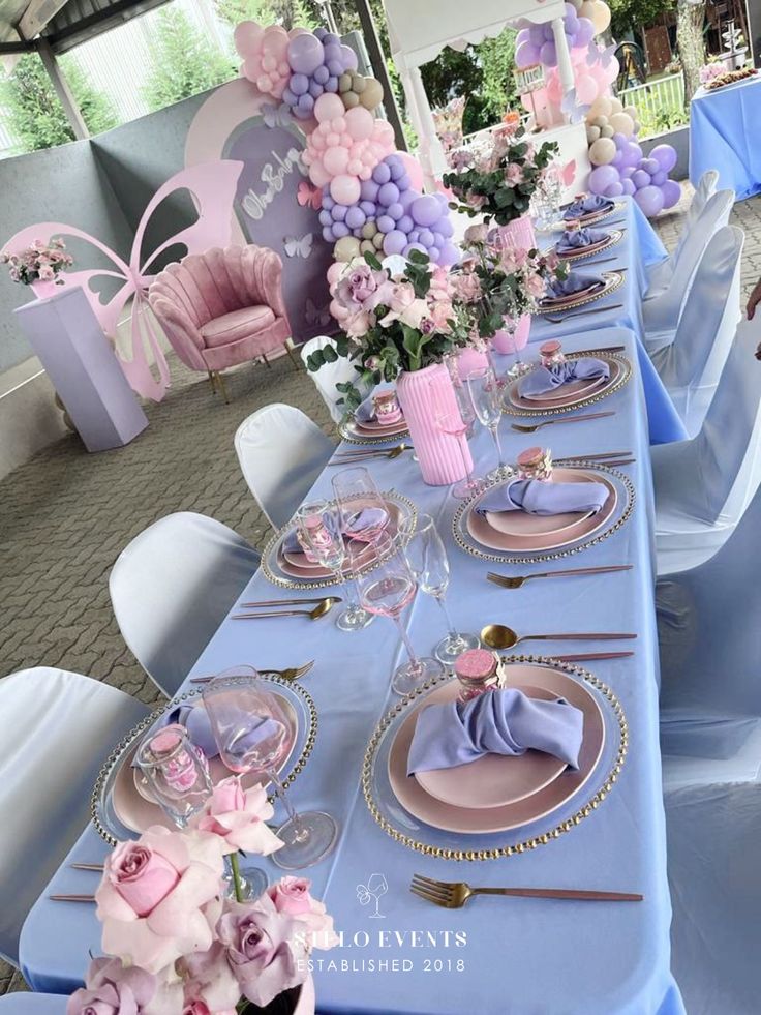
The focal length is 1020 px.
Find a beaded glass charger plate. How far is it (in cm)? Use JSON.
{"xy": [529, 809], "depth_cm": 115.2}
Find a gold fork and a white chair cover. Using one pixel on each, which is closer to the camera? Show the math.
Gold fork: pixel (465, 893), depth ≈ 110.5 cm
White chair cover: pixel (704, 329), depth ≈ 263.6 cm
Depths: 110.5 < 263.6
Closer: gold fork
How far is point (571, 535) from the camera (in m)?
1.603
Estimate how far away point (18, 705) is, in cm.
165.0
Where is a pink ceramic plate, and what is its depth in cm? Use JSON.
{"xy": [519, 806], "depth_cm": 116.0}
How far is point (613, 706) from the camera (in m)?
1.251
